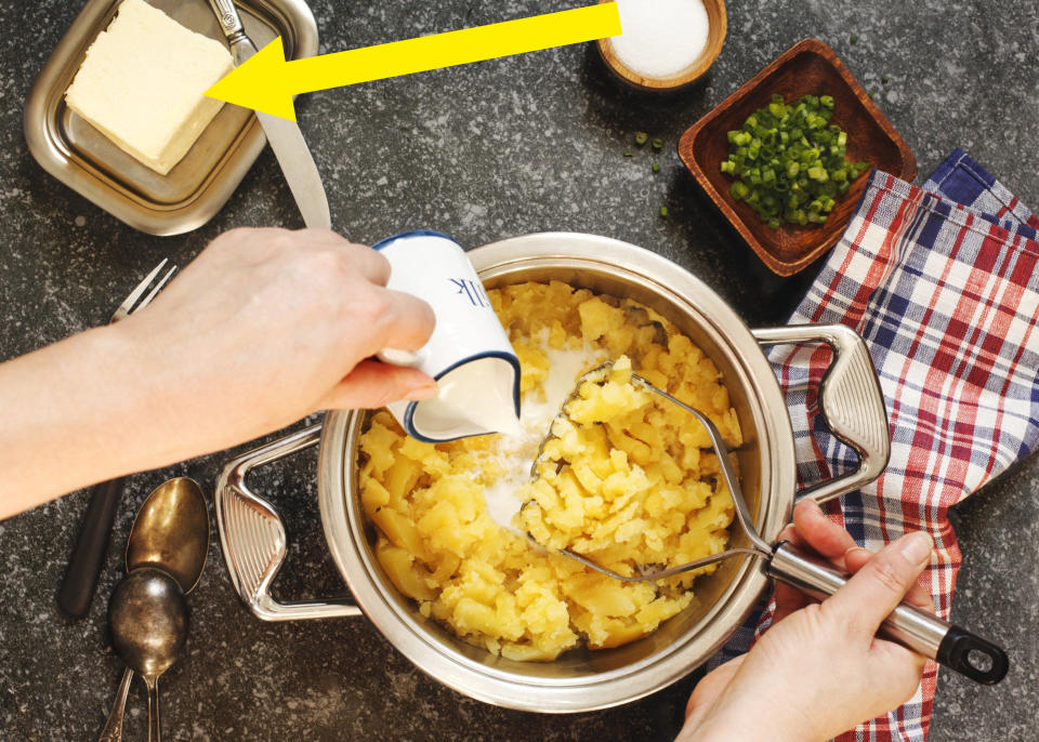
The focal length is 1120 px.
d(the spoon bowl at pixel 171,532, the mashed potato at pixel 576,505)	22.9 centimeters
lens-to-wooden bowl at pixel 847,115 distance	62.5 centimeters
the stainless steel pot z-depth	56.2 centimeters
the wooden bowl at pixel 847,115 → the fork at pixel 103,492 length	46.3 centimeters
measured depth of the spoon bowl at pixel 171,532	61.6 centimeters
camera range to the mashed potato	55.9 centimeters
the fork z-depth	61.4 centimeters
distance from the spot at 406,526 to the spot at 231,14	29.7 centimeters
